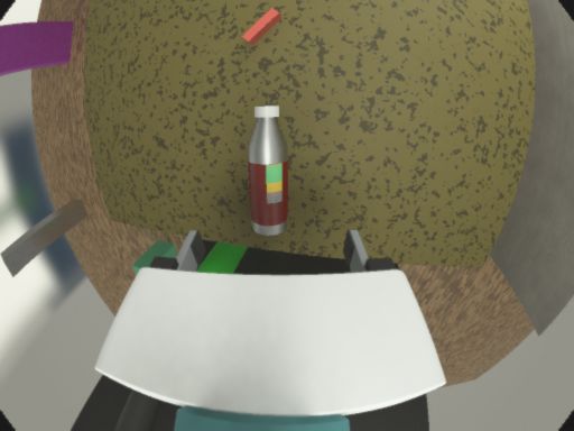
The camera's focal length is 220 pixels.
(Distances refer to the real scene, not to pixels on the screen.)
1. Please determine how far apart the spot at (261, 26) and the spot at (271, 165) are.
18.2 centimeters
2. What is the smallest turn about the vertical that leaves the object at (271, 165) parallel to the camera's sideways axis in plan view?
90°
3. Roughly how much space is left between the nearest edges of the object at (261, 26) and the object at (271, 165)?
9.0 centimeters
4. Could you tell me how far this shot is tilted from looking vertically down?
31°
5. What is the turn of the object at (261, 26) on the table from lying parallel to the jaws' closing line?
44°
